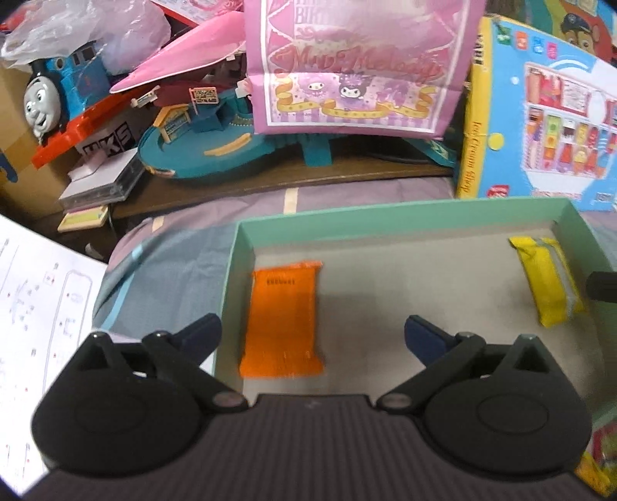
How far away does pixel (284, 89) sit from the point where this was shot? around 24.9cm
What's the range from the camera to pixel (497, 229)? around 27.5cm
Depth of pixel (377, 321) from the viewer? around 24.3cm
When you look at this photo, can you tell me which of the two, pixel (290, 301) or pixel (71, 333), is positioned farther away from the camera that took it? pixel (71, 333)
